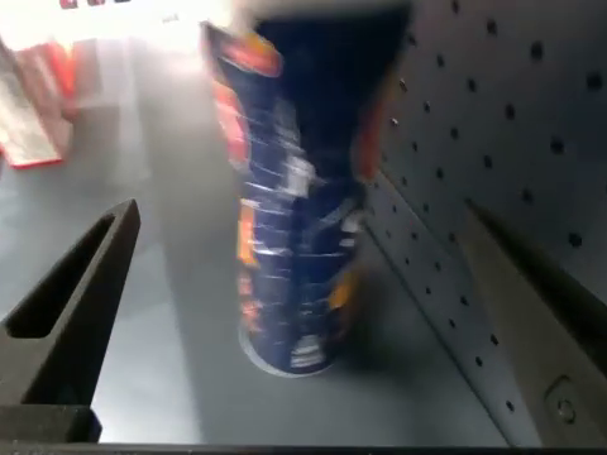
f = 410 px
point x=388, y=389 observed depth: 9.9 in
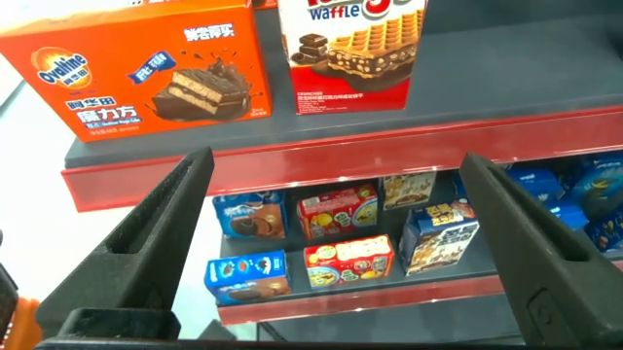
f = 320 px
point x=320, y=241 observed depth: 24.4 in
